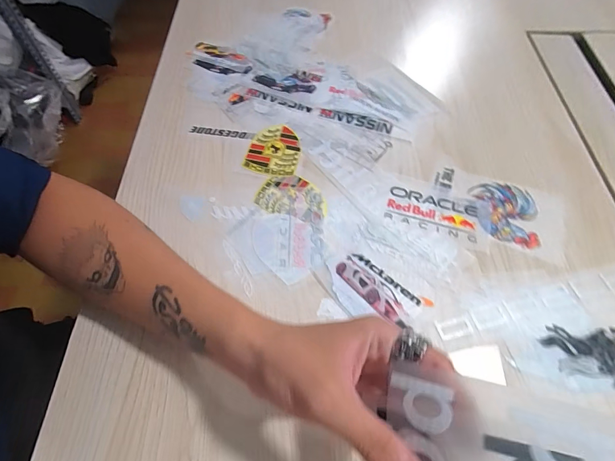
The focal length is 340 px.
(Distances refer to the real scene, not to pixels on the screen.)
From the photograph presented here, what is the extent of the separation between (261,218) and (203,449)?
0.205 meters

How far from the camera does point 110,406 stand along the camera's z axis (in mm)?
259

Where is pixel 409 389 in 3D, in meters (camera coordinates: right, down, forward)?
(0.055, 0.088, 0.198)

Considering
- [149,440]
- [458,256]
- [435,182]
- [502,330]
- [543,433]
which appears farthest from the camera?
[435,182]

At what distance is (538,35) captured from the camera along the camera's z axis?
53.5 cm

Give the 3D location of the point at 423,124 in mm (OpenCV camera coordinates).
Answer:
(135, -126, 426)

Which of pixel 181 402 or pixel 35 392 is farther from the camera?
pixel 35 392

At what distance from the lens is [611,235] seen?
1.221 ft

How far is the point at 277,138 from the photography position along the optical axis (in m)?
0.403

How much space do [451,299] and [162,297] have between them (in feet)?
0.814

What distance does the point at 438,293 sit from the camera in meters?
0.327

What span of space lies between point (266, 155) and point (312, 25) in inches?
10.03

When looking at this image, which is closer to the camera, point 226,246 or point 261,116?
point 226,246

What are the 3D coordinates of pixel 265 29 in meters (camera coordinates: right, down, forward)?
(-0.065, -0.296, 0.503)

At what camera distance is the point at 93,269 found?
0.815 feet

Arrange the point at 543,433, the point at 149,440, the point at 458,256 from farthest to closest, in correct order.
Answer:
1. the point at 458,256
2. the point at 149,440
3. the point at 543,433

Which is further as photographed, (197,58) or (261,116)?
(197,58)

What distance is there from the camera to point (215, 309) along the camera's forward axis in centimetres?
23.4

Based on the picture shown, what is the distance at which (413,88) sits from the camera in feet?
1.524

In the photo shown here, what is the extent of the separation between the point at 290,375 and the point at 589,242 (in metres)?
0.335

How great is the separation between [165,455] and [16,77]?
1.274 metres

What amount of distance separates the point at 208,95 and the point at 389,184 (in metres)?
0.253

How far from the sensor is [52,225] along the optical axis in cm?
25.5
